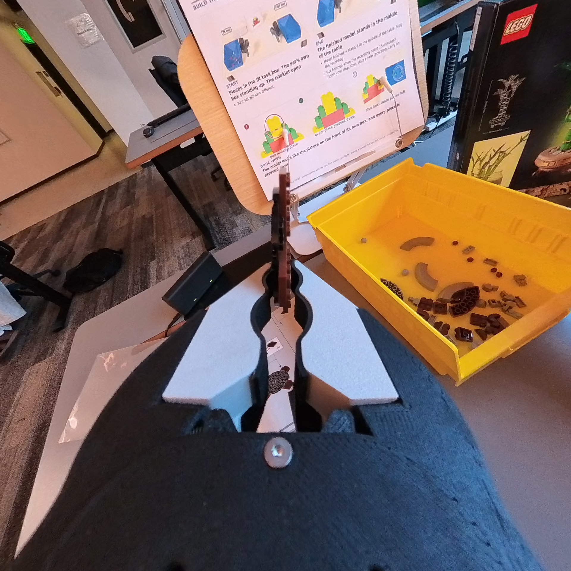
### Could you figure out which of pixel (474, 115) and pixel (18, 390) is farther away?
Pixel (18, 390).

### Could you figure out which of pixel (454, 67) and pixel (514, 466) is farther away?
Pixel (454, 67).

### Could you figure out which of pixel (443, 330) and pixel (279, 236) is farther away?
Pixel (443, 330).

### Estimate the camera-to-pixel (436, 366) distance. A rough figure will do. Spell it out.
Twenty-nine centimetres.

